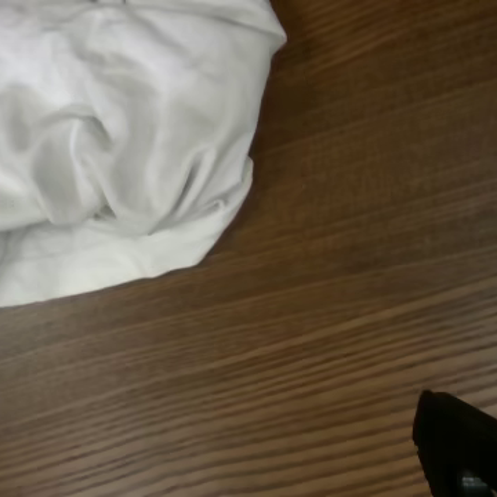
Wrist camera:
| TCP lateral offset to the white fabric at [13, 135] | Left 9.9 cm |
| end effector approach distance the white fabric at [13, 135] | 15.3 cm |
